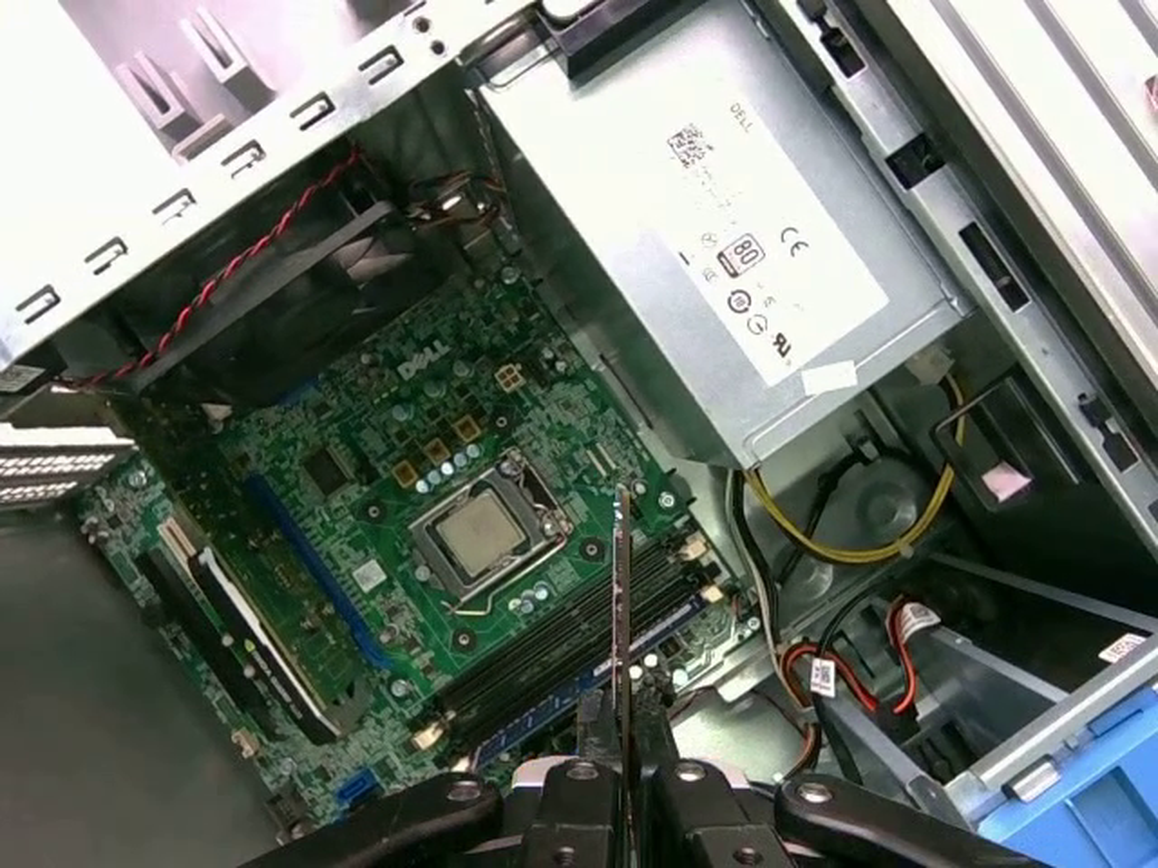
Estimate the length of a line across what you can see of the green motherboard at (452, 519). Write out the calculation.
True span ≈ 24.6 cm
Opposite edges: (166, 634), (641, 444)
Span in the image = √((641 - 166)² + (634 - 444)²) = 512 px
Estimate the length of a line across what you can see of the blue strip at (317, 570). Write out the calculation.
True span ≈ 11.3 cm
Opposite edges: (250, 475), (388, 670)
Span in the image = √((388 - 250)² + (670 - 475)²) = 239 px
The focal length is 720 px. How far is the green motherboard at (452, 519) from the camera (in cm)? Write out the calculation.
Depth = focal length × true span / span in the image = 720 × 24.6 / 512 = 34.6 cm
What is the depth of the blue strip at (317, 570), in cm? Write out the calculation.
Depth = focal length × true span / span in the image = 720 × 11.3 / 239 = 34.0 cm
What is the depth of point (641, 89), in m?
0.203
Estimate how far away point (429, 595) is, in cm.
34.4
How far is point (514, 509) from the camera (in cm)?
33.9
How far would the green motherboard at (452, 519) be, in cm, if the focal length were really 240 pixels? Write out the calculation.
Depth = focal length × true span / span in the image = 240 × 24.6 / 512 = 11.5 cm
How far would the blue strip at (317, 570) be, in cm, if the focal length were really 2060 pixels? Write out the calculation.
Depth = focal length × true span / span in the image = 2060 × 11.3 / 239 = 97.4 cm
